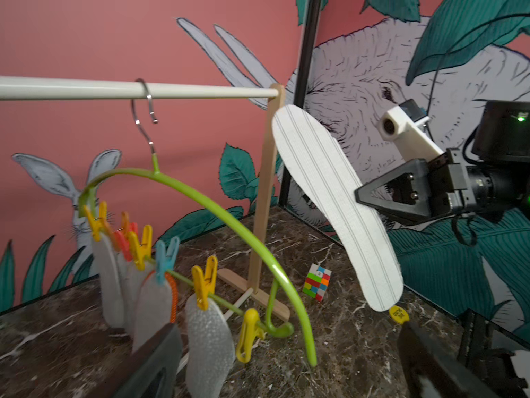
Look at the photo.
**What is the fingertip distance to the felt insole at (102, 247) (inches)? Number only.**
15.2

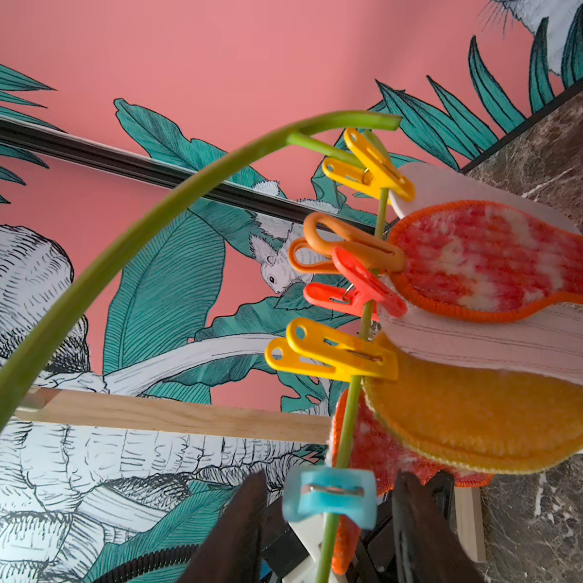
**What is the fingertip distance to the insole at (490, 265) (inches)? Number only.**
6.5

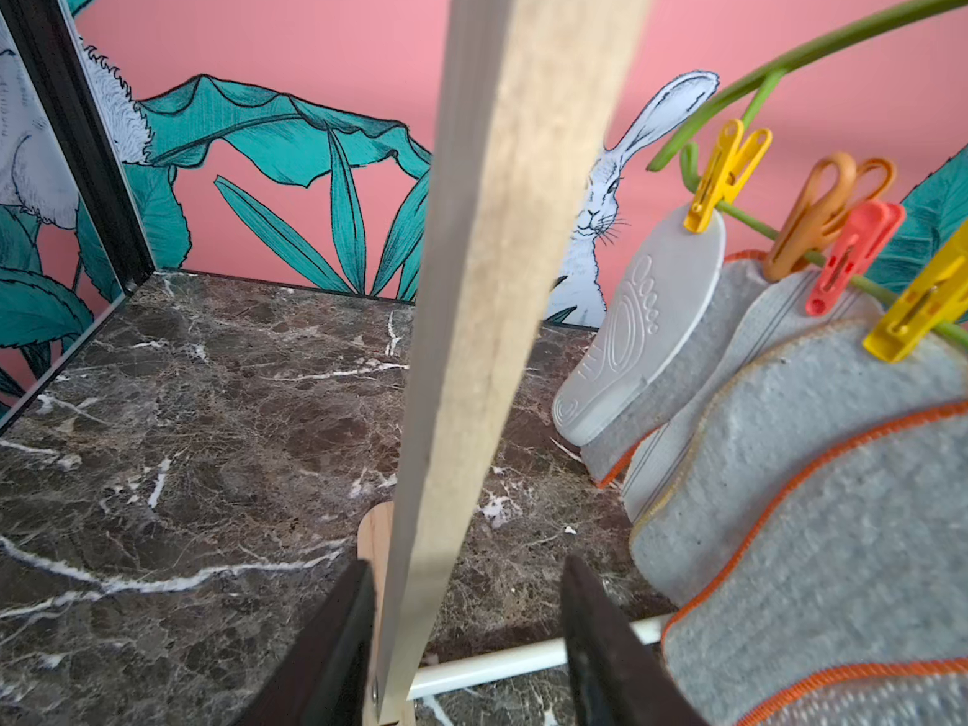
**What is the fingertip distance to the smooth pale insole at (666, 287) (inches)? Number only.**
7.8

